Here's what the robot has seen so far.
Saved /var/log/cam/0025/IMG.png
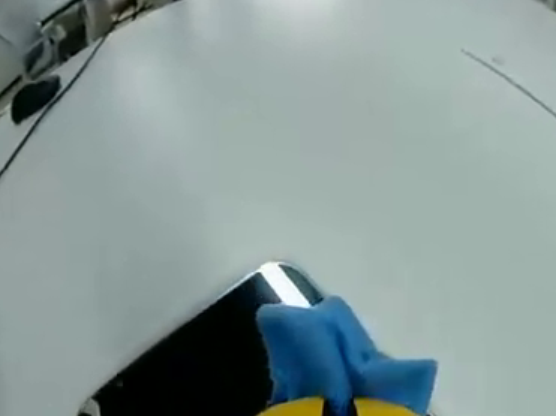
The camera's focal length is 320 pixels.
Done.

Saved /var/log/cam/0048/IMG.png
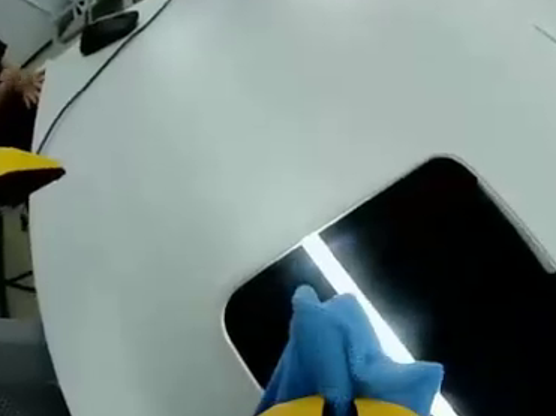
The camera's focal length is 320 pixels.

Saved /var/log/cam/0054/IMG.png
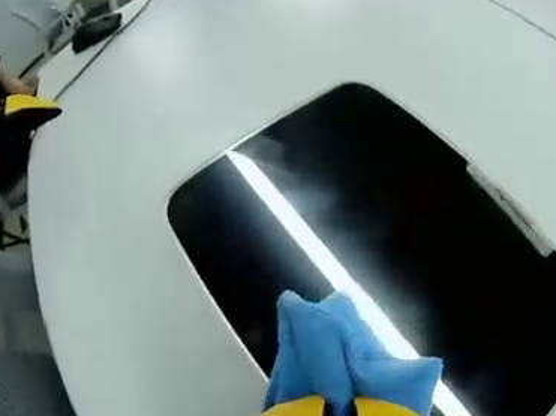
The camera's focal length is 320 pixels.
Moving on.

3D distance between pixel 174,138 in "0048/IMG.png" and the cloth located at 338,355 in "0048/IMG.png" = 18.3 centimetres
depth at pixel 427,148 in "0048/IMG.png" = 17.6 centimetres
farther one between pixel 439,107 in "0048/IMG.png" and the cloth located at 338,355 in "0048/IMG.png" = pixel 439,107 in "0048/IMG.png"
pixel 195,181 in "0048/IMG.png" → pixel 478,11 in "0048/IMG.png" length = 36.7 centimetres
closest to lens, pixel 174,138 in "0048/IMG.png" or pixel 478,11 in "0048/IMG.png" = pixel 174,138 in "0048/IMG.png"
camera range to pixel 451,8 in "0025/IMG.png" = 36.6 centimetres
